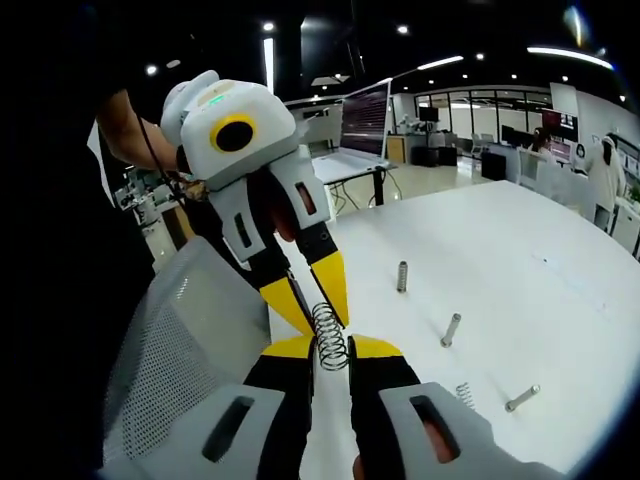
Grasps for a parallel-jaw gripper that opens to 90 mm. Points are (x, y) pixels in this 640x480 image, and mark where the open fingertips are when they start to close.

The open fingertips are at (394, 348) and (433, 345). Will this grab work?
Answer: No

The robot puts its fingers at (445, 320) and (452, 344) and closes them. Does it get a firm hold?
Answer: Yes

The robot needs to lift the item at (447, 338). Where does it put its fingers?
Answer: [[449, 321], [453, 342]]

